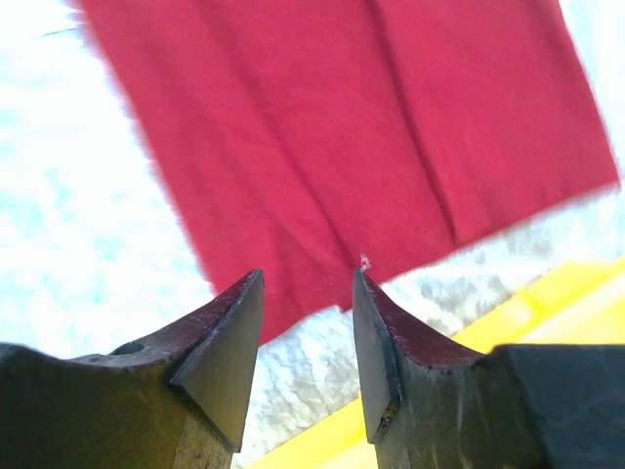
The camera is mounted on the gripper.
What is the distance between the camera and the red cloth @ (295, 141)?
I'd say 9.3 inches.

